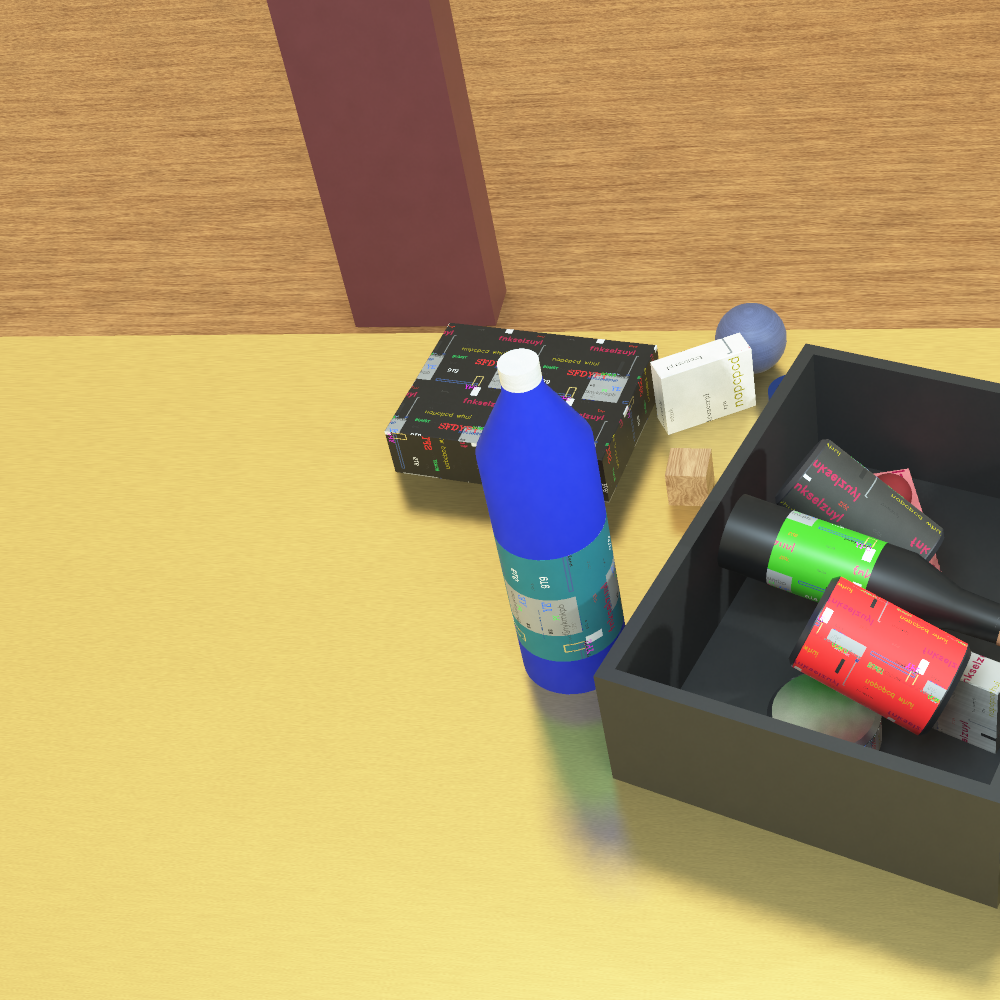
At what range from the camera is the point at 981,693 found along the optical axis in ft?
4.28

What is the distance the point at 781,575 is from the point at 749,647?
0.12 m

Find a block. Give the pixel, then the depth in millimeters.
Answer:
(689, 476), 1566 millimeters

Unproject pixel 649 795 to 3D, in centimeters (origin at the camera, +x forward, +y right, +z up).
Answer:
(137.0, 11.4, -22.4)

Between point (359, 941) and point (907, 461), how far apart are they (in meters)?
0.62

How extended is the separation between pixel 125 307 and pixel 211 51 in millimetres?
968

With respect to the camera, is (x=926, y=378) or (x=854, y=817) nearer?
(x=854, y=817)

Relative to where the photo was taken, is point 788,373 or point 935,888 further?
point 788,373

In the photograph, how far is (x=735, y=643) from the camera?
4.797 feet

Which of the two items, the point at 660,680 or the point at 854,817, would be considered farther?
the point at 660,680

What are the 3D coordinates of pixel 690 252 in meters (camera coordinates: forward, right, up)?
(3.307, 0.349, 0.454)

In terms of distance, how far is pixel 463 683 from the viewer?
1482 millimetres

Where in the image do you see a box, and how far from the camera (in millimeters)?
(703, 383), 1635 millimeters

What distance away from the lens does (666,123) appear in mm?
3636

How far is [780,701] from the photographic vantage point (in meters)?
1.37

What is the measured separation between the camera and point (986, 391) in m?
1.46

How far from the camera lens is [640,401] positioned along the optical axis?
1.66m

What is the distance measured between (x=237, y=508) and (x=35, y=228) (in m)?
2.24

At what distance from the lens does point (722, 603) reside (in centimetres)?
147.6
